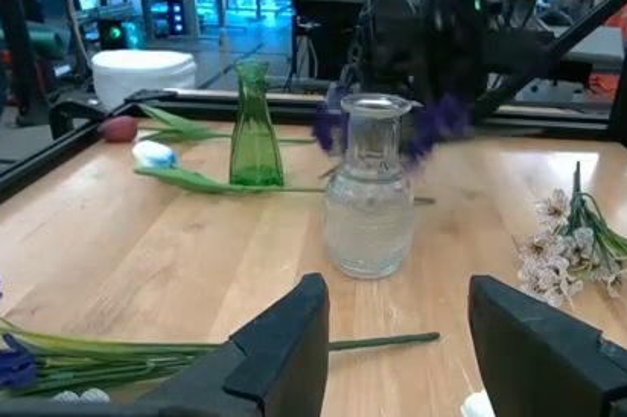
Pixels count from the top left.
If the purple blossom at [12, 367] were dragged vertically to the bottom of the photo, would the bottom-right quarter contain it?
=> no
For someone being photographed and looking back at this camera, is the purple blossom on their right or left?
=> right
